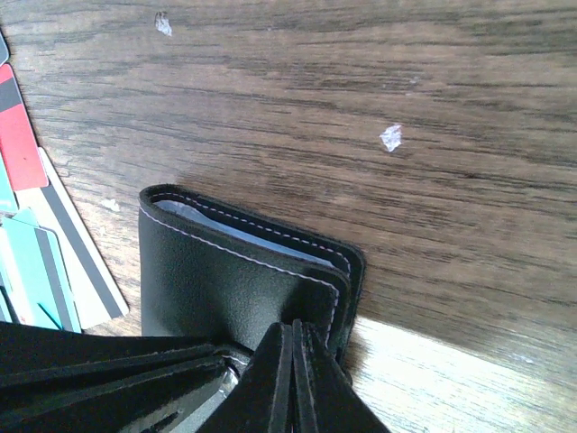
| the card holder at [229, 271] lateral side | left |
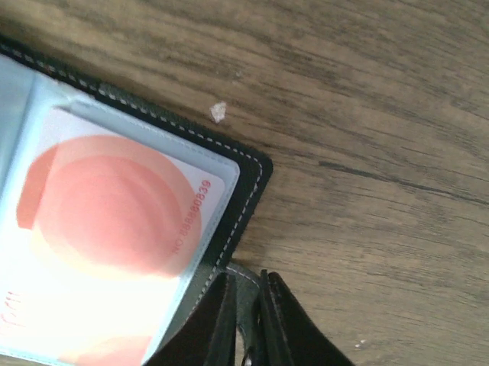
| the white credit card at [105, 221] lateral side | left |
